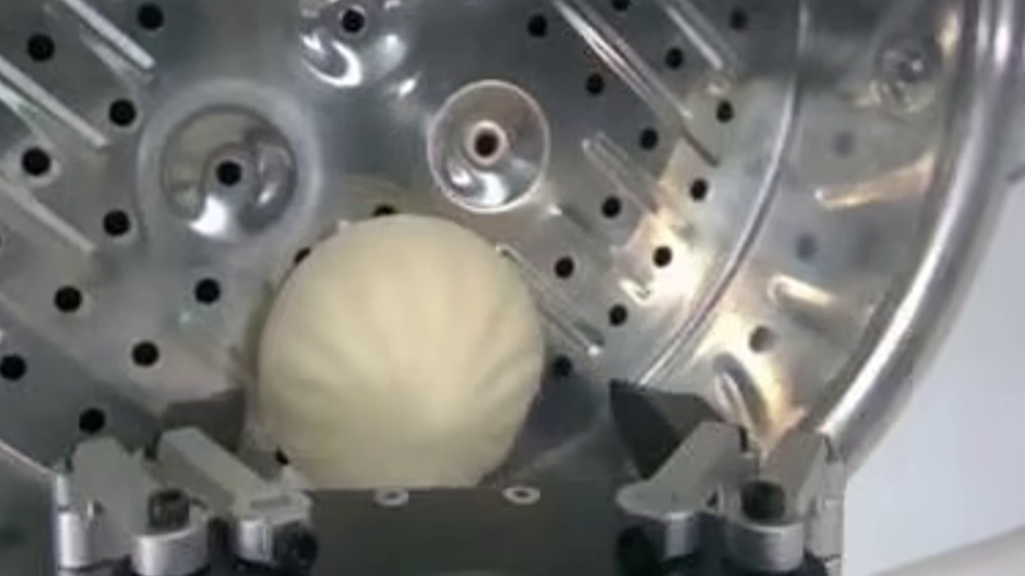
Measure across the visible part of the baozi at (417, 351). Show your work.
Actual span ≈ 7.9 cm
Edge pixels: (256, 351), (544, 351)
Span in the image = 544 - 256 = 288 px
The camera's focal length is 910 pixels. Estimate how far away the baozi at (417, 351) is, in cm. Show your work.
Distance from the camera = focal length · actual span / span in the image = 910 · 7.9 / 288 = 25.0 cm
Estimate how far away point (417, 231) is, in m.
0.248
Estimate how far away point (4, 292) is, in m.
0.227
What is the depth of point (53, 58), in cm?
22.1
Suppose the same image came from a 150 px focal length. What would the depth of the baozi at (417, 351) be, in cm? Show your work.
Distance from the camera = focal length · actual span / span in the image = 150 · 7.9 / 288 = 4.1 cm
